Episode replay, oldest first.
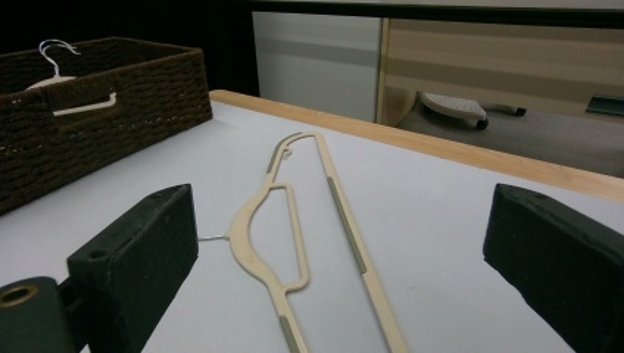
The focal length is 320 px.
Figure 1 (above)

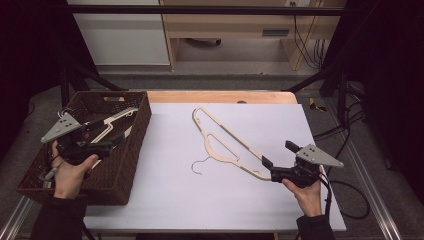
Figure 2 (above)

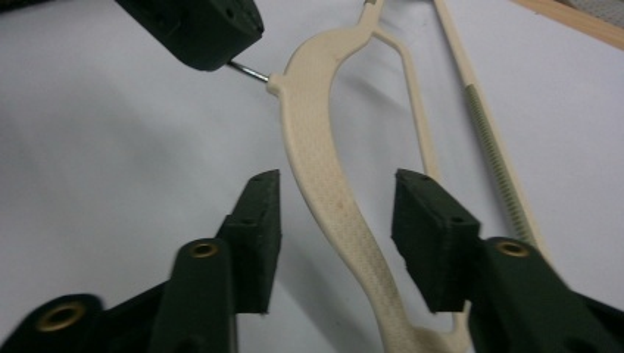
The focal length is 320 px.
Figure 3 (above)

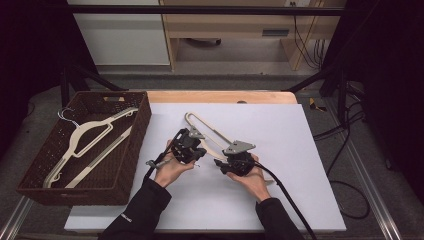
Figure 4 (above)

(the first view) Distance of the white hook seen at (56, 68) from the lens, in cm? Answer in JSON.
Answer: {"answer_cm": 56.0}
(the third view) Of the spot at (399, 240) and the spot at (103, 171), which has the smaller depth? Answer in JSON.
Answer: {"answer": "spot at (399, 240)"}
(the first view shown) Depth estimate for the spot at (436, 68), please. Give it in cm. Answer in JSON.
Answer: {"answer_cm": 138.5}
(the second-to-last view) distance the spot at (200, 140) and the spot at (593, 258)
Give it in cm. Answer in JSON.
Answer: {"answer_cm": 19.6}
